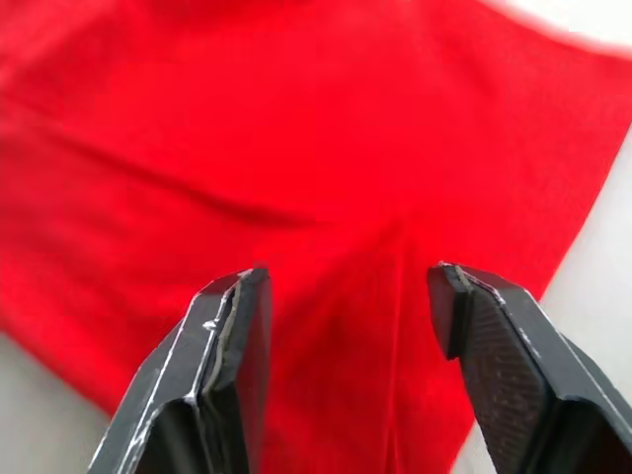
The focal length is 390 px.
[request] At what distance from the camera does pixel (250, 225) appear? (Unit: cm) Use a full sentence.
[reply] In this image, the depth of pixel (250, 225) is roughly 13 cm.
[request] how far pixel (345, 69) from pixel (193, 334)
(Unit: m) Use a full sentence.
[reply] The distance from pixel (345, 69) to pixel (193, 334) is 0.13 m.
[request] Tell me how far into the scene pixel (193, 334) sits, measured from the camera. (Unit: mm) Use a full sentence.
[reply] In this image, the depth of pixel (193, 334) is roughly 65 mm.
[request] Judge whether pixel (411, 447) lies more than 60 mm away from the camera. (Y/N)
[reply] Y
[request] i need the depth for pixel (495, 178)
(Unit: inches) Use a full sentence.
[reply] The z-distance from the camera to pixel (495, 178) is 6 in.
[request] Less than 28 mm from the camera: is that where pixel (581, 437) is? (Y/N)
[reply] N
